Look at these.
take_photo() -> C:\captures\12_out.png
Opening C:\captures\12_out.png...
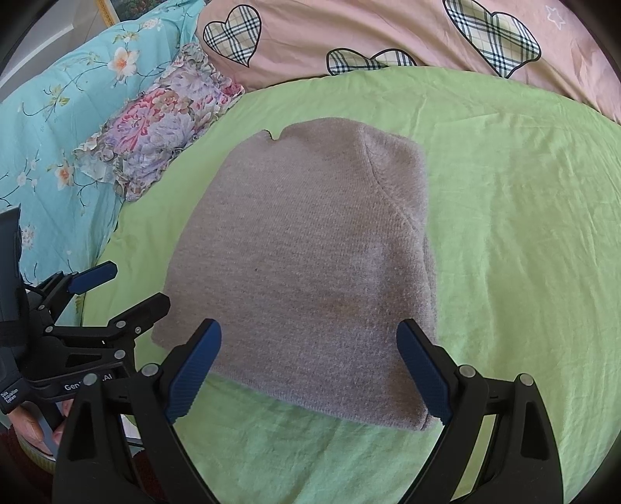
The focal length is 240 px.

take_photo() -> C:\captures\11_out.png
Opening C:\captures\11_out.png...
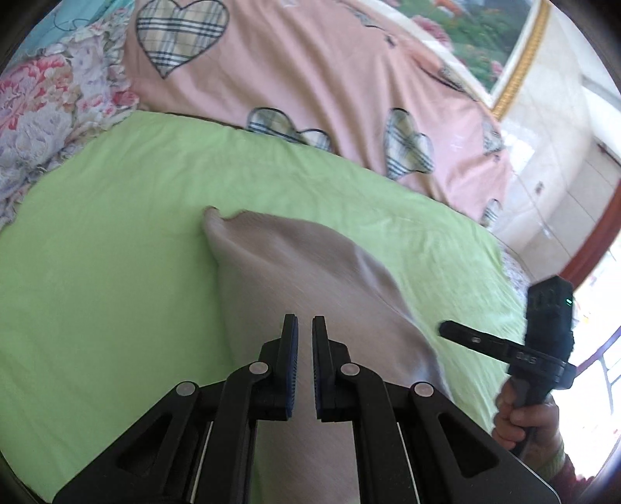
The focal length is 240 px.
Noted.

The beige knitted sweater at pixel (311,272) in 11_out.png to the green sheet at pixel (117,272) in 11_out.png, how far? 203 mm
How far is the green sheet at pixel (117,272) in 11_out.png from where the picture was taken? 186 mm
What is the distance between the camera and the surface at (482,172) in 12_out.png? 221 mm
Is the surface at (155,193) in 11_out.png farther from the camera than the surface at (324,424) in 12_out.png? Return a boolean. true
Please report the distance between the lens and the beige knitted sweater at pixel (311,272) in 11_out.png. 239 mm
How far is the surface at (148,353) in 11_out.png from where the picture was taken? 156 mm
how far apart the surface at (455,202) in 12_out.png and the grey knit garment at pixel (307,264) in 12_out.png 176 mm
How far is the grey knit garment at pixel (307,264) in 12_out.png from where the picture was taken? 153 mm
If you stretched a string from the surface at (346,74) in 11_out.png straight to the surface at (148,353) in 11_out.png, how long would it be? 545 mm
